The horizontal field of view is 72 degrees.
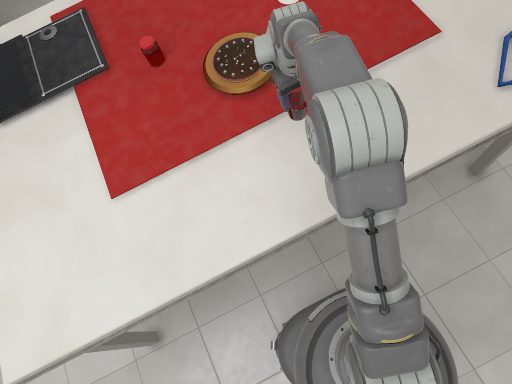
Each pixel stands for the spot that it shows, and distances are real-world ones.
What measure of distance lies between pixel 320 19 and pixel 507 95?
1.965 ft

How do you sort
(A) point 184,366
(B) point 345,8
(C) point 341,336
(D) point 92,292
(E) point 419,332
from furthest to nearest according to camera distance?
(A) point 184,366 → (B) point 345,8 → (D) point 92,292 → (C) point 341,336 → (E) point 419,332

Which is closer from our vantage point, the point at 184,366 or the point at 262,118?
the point at 262,118

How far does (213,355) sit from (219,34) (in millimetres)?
1312

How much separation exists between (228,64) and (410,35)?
1.865 ft

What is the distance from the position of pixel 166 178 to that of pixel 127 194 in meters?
0.12

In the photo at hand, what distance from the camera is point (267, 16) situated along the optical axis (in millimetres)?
1208

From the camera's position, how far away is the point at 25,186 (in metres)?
1.12

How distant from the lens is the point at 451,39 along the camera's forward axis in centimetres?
107.4

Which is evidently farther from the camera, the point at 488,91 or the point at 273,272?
the point at 273,272

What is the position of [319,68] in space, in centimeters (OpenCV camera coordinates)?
(7.4, -14.3, 41.3)

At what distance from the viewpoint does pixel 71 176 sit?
3.630 feet

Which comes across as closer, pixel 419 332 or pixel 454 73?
pixel 419 332

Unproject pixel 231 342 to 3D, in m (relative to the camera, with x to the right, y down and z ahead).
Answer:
(-0.109, 0.669, 1.580)

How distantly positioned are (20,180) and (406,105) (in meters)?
1.21

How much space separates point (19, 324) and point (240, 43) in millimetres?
1041

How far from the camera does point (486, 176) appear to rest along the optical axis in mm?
1669

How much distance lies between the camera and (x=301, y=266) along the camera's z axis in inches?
64.99

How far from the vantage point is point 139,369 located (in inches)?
62.92

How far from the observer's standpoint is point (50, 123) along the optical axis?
1195 millimetres

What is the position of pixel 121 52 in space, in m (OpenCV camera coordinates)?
(-0.474, -0.491, 1.252)

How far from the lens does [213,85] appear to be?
3.687 feet

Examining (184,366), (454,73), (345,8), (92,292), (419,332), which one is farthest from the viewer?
(184,366)
